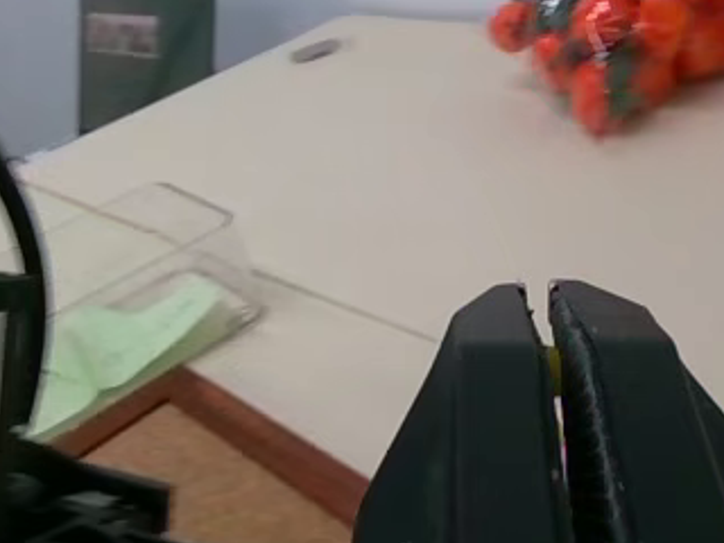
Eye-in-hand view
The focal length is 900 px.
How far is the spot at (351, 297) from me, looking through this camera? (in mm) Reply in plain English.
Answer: 445mm.
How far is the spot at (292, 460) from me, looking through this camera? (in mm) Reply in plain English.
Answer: 326mm.
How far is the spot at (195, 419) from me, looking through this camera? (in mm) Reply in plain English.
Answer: 366mm.
